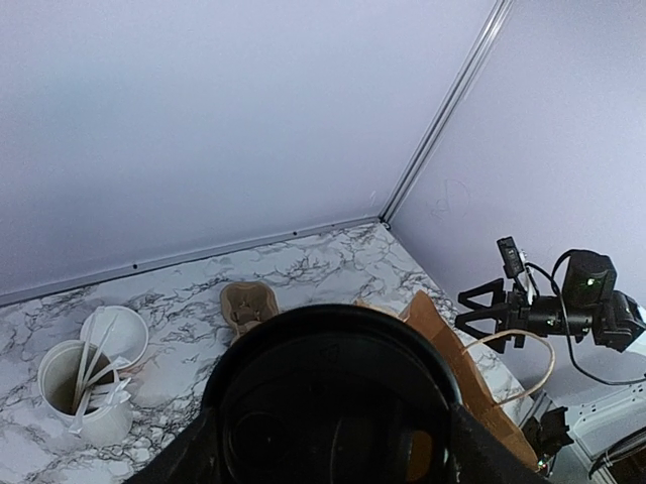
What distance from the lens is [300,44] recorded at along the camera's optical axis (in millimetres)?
512

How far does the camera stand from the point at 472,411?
1.092ft

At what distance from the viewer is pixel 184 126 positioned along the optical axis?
507 mm

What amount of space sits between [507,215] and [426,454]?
0.84m

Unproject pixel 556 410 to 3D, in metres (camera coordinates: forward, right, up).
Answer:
(0.553, 0.480, -0.343)

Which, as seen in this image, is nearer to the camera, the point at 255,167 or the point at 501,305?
the point at 501,305

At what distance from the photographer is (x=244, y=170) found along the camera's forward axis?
65.6 centimetres

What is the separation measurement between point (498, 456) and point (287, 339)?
0.07m

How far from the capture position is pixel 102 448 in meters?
0.37

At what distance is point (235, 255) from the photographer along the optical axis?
748 mm

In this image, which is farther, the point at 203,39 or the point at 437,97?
the point at 437,97

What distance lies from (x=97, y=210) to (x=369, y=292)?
619 mm

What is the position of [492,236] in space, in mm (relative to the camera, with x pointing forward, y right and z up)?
(837, 433, 32)

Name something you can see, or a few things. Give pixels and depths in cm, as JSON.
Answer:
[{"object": "lid", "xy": [333, 402], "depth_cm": 9.1}]

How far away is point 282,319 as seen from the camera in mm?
101

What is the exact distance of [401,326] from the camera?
0.326 ft

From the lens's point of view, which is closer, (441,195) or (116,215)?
(116,215)

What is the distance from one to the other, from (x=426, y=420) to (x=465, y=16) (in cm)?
86.6
